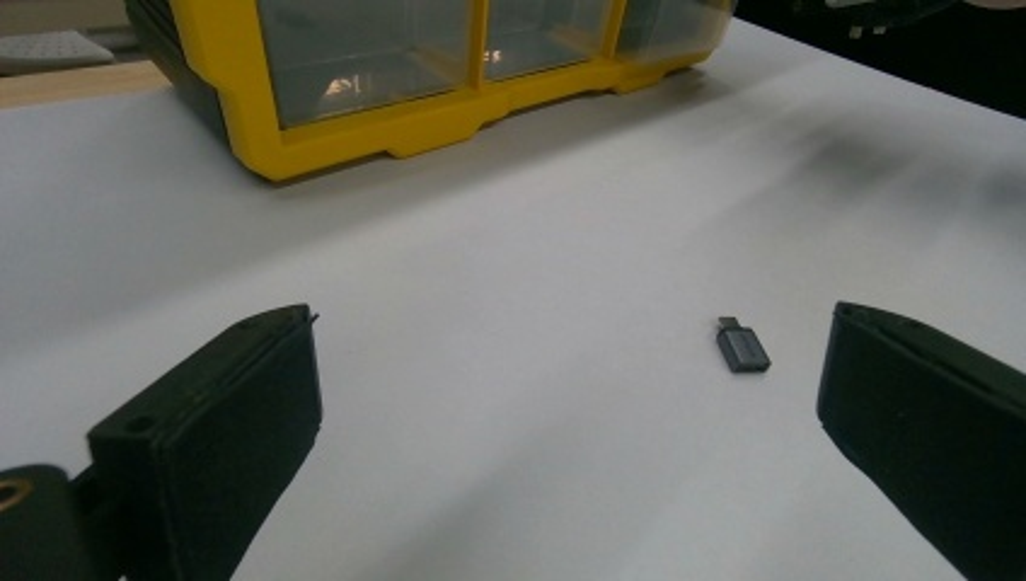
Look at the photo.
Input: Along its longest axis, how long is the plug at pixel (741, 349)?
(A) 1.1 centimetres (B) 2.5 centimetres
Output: (B) 2.5 centimetres
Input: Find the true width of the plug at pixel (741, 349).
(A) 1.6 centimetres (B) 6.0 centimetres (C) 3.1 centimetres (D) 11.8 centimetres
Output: (A) 1.6 centimetres
